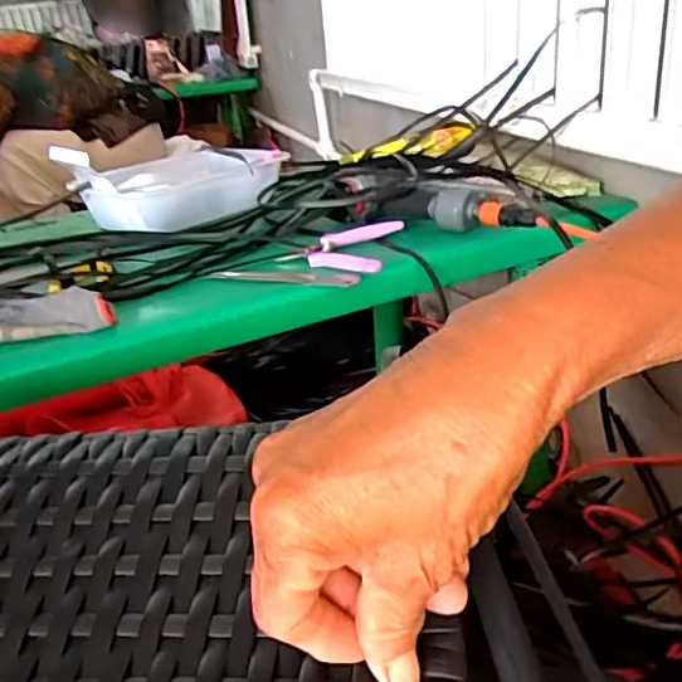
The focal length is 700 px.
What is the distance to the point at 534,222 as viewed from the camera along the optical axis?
2.587 feet

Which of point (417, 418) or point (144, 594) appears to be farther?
point (144, 594)

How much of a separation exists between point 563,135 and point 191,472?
749mm

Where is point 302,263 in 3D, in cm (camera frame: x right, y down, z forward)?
(-4.3, -8.6, 77.9)

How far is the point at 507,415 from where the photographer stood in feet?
0.624

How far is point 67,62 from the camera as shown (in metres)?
2.010

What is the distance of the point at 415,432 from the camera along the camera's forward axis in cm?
19.3

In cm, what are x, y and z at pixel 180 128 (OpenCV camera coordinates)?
(-59.5, -78.6, 260.4)

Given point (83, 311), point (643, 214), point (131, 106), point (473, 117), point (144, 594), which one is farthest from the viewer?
point (131, 106)

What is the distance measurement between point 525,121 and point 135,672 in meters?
0.900

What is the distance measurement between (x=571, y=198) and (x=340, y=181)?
0.300 m

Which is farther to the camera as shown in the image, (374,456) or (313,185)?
(313,185)

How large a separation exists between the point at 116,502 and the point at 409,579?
0.159m

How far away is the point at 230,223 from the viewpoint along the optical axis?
876mm

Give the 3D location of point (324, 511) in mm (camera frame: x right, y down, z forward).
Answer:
(-5, 47, 194)

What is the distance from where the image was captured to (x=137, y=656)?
25.3 centimetres

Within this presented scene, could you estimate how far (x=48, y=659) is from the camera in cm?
25.7

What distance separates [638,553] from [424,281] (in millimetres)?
510

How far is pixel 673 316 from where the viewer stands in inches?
8.59

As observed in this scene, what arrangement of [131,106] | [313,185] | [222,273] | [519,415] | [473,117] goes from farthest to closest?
[131,106]
[473,117]
[313,185]
[222,273]
[519,415]

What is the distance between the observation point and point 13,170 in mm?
2042

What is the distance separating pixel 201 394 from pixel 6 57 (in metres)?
1.275
